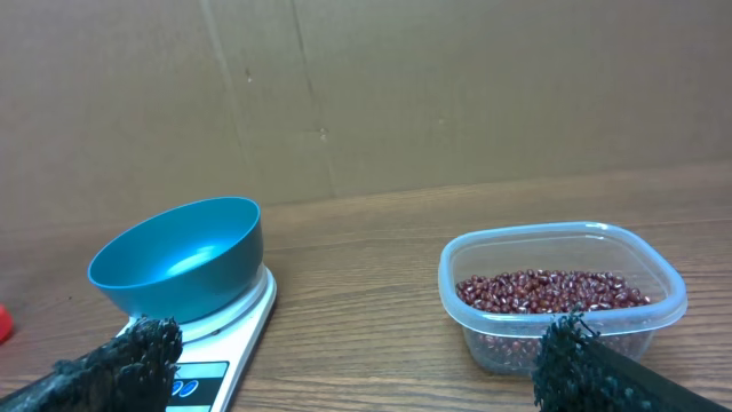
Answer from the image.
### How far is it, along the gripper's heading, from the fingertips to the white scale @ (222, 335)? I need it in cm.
19.2 centimetres

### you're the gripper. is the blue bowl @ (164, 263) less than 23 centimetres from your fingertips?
nope

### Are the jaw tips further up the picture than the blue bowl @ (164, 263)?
nope

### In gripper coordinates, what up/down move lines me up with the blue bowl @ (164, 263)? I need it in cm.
down by 17.0 centimetres

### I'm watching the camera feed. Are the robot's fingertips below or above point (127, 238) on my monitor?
below

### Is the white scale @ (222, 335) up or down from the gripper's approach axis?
down

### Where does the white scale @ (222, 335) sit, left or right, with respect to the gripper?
left

